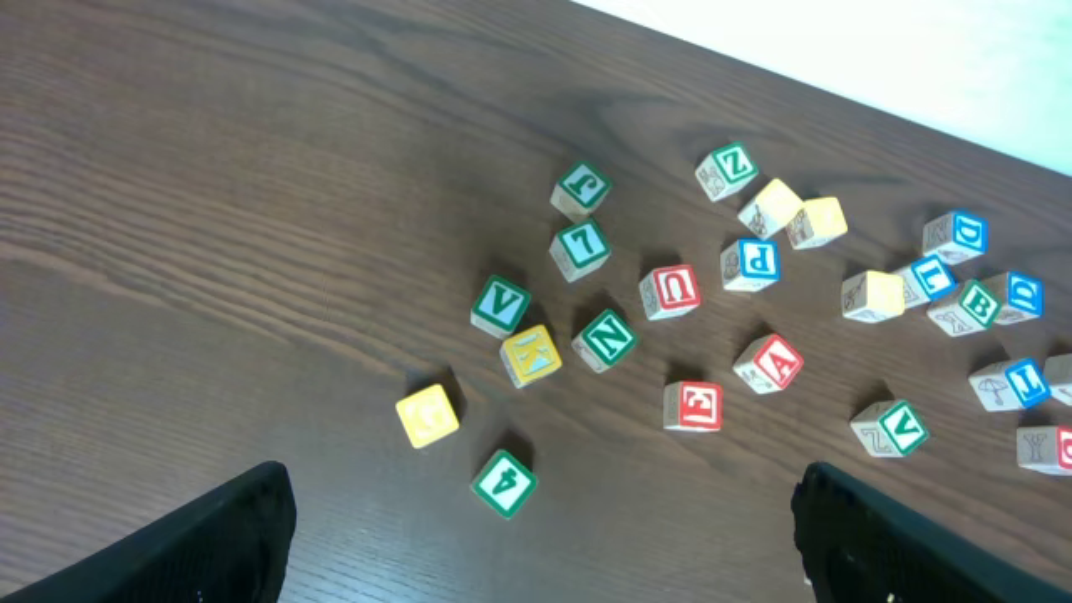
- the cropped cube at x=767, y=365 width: 4.0cm
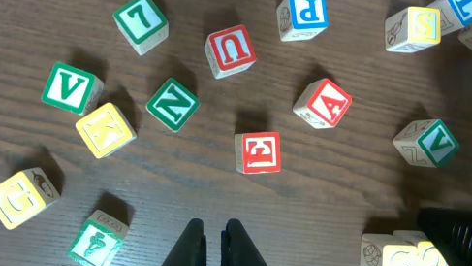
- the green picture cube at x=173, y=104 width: 3.0cm
